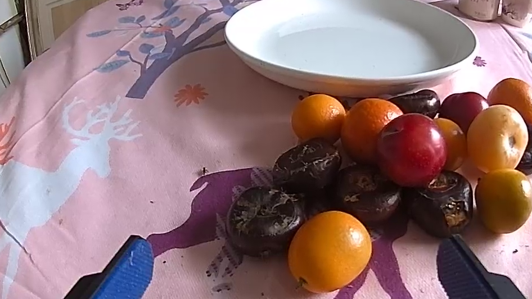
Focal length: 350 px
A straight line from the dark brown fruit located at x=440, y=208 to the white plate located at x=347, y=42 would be 0.237 metres long.
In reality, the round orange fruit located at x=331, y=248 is 0.039 metres wide.
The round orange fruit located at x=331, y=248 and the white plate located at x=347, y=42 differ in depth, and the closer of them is the round orange fruit.
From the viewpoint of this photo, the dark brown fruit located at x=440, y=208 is 0.170 metres away.
